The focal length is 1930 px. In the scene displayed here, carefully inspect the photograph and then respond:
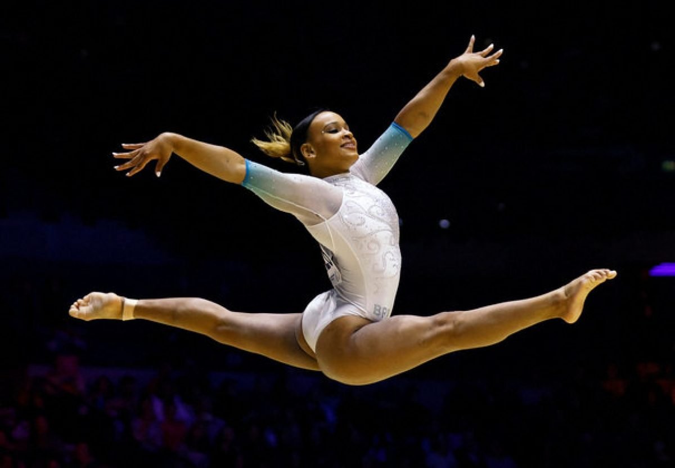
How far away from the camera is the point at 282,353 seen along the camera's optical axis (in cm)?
808

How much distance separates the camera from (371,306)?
771 cm

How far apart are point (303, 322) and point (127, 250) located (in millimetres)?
8938

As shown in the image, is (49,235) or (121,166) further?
(49,235)

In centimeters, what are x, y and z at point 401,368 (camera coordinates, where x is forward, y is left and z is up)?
(728, -24, -51)

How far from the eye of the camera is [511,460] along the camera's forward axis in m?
14.2

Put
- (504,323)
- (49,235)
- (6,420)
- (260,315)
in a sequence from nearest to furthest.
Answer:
1. (504,323)
2. (260,315)
3. (6,420)
4. (49,235)

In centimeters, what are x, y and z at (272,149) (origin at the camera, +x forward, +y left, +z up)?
(878, 30, 38)

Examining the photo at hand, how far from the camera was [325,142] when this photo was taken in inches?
325

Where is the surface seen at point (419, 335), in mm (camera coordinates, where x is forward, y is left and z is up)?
(7055, -299, -372)

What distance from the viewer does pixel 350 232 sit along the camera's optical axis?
7.64 m

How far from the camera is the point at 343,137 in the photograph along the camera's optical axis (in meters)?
8.30

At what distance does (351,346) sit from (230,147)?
848 cm

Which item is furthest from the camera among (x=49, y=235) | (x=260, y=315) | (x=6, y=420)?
(x=49, y=235)

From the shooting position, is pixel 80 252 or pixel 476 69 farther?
pixel 80 252

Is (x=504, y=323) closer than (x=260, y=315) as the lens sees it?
Yes

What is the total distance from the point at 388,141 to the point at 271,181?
1369mm

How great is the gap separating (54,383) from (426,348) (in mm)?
7269

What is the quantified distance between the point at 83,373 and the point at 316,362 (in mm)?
7295

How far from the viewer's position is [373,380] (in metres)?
7.52

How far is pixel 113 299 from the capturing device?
27.1 ft

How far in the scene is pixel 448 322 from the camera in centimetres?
697

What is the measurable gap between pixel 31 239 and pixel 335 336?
9.00 meters
